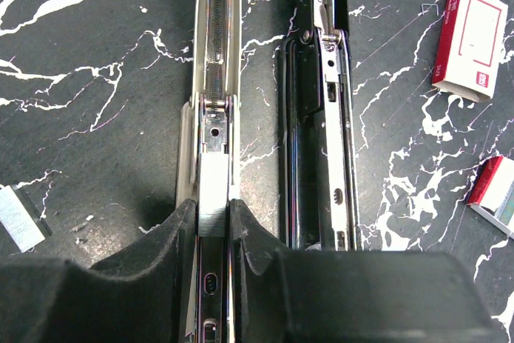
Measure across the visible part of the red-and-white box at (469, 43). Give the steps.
Real size ≈ 4.1 cm
Edges: (440, 38), (499, 49)
Apparent size = √((499 − 440)² + (49 − 38)²) = 60 px
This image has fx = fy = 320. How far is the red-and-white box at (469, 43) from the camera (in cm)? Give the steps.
Distance from the camera = focal length × real size ÷ apparent size = 320 × 4.1 ÷ 60 = 21.9 cm
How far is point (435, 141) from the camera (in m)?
0.21
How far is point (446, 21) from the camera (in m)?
0.22
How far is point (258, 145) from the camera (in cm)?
18.9
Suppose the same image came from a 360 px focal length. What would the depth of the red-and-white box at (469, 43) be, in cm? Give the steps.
Distance from the camera = focal length × real size ÷ apparent size = 360 × 4.1 ÷ 60 = 24.6 cm
